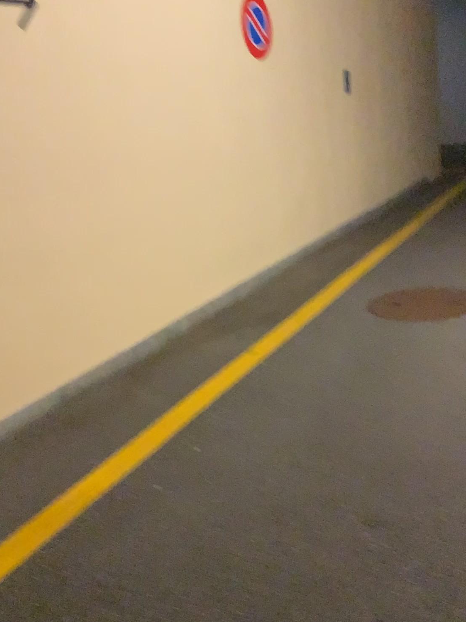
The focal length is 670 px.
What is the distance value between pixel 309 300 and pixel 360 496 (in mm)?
2587

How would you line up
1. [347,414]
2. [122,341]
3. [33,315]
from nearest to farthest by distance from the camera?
1. [347,414]
2. [33,315]
3. [122,341]

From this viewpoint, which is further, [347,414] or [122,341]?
[122,341]

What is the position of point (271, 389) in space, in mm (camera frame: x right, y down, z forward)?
(204, 415, 3597)

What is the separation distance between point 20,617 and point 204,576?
22.9 inches

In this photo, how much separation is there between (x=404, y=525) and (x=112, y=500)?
1.13 m

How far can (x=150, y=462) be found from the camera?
9.79 ft

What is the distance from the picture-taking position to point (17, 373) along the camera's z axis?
3462 millimetres

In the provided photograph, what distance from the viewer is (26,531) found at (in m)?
2.57

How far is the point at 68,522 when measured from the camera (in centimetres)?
258

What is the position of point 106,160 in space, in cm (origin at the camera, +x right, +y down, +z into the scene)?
(-75, -89, 397)

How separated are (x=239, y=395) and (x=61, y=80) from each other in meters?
1.94

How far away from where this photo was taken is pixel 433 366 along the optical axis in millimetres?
3613

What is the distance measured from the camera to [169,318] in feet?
15.1

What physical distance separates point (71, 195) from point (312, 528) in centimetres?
228

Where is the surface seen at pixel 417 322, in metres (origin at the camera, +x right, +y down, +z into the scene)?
(1.19, 0.07, 4.32)

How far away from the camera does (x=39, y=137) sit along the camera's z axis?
3.51m

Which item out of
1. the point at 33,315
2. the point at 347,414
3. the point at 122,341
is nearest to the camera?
the point at 347,414

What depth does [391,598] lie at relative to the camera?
198 cm

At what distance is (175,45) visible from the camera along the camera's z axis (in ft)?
14.8

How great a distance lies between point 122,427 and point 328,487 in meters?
1.20
